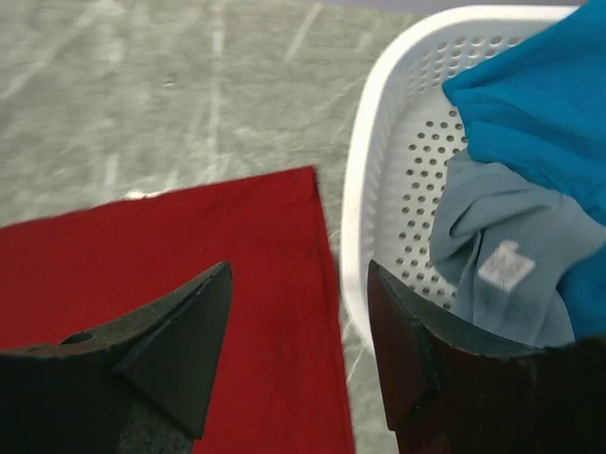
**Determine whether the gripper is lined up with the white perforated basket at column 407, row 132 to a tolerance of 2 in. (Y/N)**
N.

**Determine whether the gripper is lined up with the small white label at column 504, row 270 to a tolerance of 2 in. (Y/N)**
N.

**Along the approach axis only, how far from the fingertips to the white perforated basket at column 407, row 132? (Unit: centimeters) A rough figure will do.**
About 18 cm.

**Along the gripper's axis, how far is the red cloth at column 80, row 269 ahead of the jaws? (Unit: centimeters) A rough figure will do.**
About 10 cm.

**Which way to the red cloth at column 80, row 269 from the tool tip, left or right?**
Left.

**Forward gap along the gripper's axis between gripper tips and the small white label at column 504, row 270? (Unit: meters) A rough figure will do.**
About 0.03 m.

